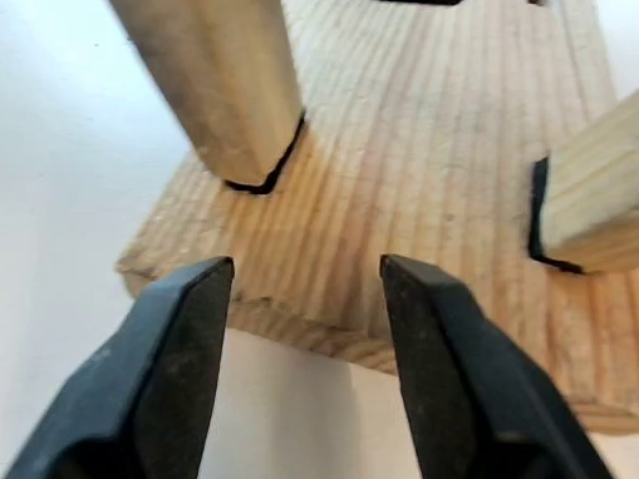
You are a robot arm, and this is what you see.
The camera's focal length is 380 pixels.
> Check which of the surface at (505, 347) and the surface at (210, 59) is farther from the camera.
Options: the surface at (210, 59) | the surface at (505, 347)
the surface at (210, 59)
> Check which of the surface at (188, 315) and the surface at (263, 232) is farther from the camera.
Options: the surface at (188, 315) | the surface at (263, 232)
the surface at (263, 232)
> Check which of the surface at (247, 439) and the surface at (576, 98) is farther from the camera.
Options: the surface at (576, 98) | the surface at (247, 439)
the surface at (576, 98)
> depth from camera for the surface at (411, 369)
Options: 0.038 m | 0.079 m
0.079 m
